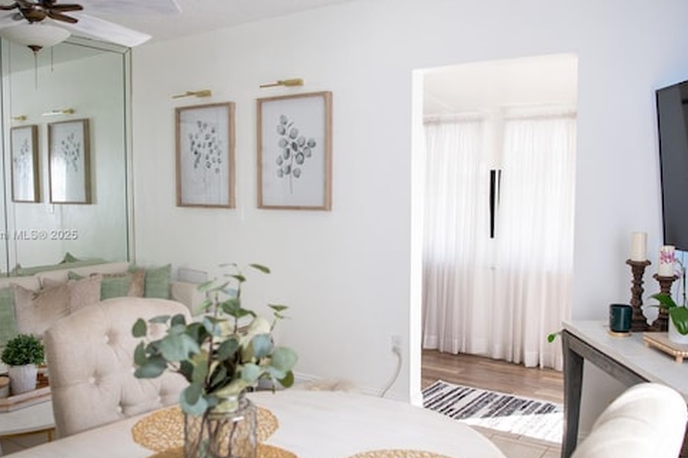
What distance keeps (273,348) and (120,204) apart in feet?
13.2

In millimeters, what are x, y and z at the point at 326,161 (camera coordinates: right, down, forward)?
(-113, -428, 3778)

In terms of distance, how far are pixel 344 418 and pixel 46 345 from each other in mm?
860

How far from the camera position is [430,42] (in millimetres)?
3401

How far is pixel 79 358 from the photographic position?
1673mm

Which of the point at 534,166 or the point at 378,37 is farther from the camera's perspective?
the point at 534,166

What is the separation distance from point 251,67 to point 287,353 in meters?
3.38

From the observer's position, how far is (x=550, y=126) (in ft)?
16.3

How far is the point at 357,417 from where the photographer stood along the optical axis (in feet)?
5.34

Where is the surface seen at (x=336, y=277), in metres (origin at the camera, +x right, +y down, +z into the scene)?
(-0.05, 0.31, 3.82)

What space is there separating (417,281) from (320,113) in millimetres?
1243

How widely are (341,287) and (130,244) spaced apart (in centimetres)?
208

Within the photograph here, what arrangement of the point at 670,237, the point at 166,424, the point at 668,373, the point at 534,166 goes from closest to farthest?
the point at 166,424, the point at 668,373, the point at 670,237, the point at 534,166

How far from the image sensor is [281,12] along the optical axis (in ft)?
12.8

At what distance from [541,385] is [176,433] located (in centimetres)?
344

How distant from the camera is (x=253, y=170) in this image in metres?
4.19

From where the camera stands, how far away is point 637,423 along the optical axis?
0.91 metres

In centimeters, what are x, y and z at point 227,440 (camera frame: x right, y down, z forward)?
(-23, 42, 118)

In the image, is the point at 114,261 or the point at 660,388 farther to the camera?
the point at 114,261

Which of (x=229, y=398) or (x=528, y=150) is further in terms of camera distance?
(x=528, y=150)

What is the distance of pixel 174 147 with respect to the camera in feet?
15.3

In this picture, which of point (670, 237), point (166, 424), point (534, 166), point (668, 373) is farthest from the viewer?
point (534, 166)

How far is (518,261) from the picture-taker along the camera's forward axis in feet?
16.7
